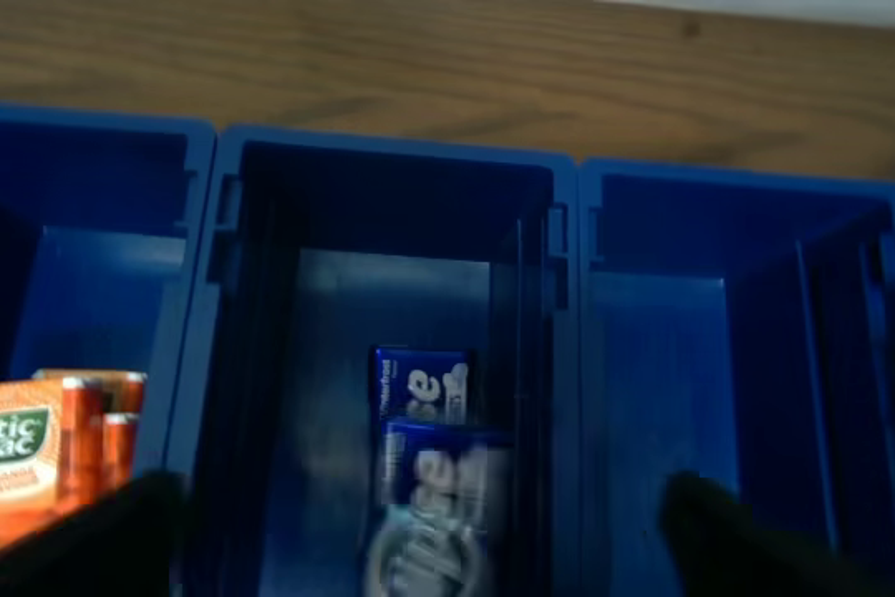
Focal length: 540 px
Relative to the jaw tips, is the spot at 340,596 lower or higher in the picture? In the picture, the spot at 340,596 appears lower than the jaw tips.
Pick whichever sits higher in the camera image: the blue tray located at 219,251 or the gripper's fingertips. The blue tray located at 219,251 is higher in the camera image.
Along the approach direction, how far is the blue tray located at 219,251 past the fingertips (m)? 0.059 meters from the fingertips.
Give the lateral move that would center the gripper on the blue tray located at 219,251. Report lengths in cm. Probably 5.7 centimeters to the left.
